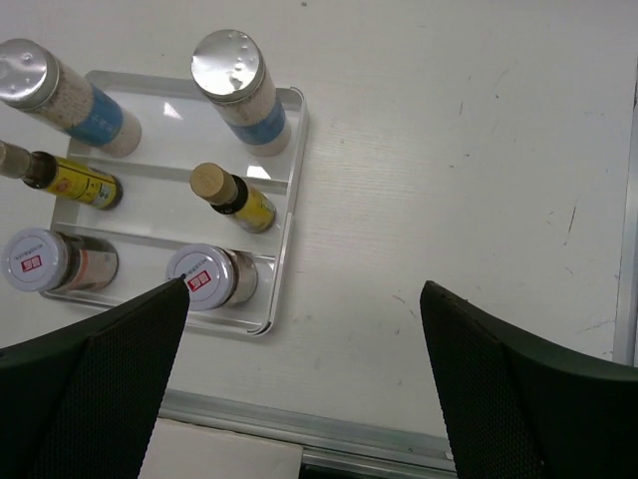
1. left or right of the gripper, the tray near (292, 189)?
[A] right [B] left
[B] left
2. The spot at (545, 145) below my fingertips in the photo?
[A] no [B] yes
[A] no
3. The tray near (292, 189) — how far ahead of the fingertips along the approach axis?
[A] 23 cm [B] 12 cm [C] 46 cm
[A] 23 cm
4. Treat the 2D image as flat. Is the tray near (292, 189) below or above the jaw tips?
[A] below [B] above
[B] above
